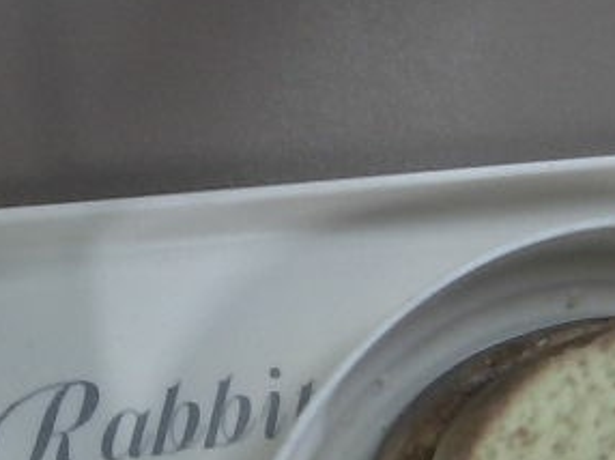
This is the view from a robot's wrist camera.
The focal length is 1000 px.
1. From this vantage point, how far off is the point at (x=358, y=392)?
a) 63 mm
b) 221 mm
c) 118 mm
b
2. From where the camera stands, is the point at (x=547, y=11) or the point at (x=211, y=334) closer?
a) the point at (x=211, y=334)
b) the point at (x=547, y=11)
a
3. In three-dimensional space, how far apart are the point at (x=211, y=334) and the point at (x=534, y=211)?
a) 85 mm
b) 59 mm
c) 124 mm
a
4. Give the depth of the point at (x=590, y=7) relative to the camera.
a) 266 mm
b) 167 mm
a
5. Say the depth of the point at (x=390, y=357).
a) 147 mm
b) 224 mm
b
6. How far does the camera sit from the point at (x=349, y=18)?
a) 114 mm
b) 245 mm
b
